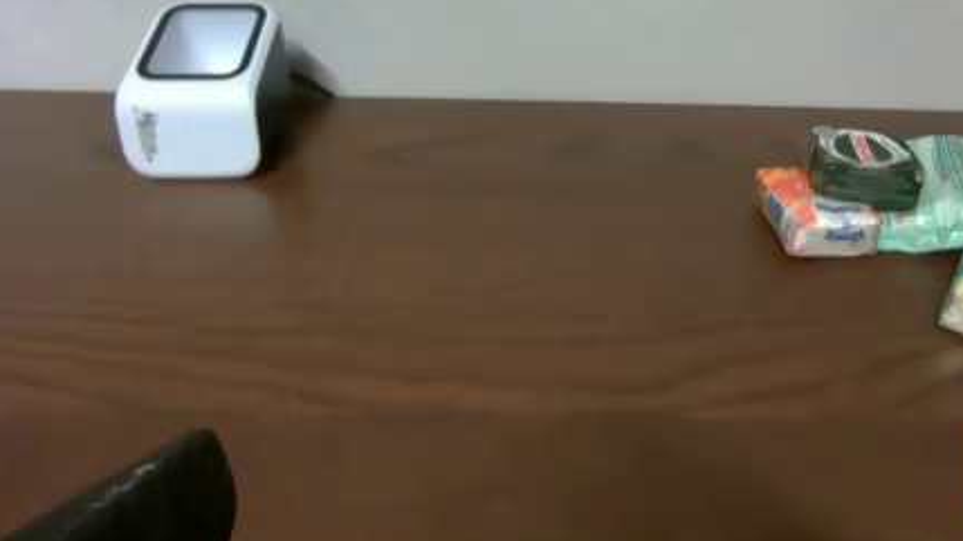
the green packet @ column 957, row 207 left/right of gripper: right
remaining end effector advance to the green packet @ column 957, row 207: 32 cm
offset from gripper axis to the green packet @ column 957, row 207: right: 22 cm and down: 10 cm
